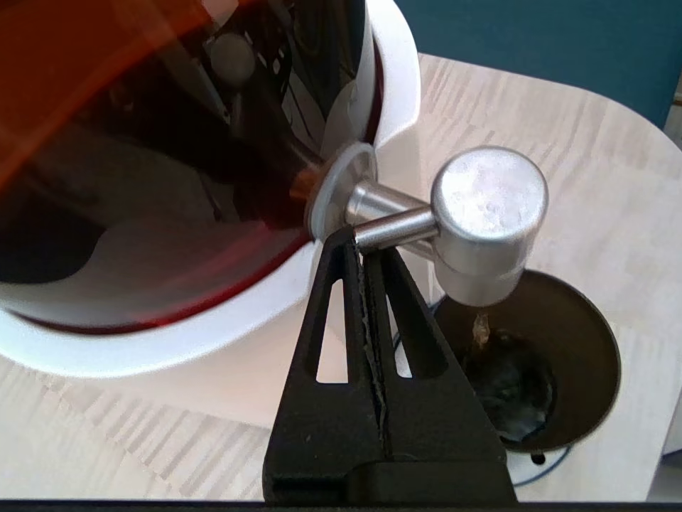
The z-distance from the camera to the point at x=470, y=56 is 85.5 cm.
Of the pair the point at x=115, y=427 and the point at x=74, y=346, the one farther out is the point at x=115, y=427.
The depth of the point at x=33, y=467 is 37.9 cm.
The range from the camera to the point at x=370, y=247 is 11.5 cm.
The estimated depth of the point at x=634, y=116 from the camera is 41.0 cm.
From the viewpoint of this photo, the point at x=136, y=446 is 36.9 cm away.
